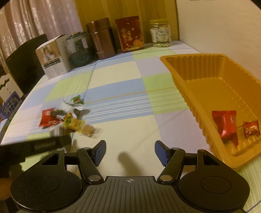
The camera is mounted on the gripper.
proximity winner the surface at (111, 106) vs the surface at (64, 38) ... the surface at (111, 106)
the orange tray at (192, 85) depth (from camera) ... 272 mm
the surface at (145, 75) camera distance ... 347 mm
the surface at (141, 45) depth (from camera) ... 507 mm
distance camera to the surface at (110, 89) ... 327 mm
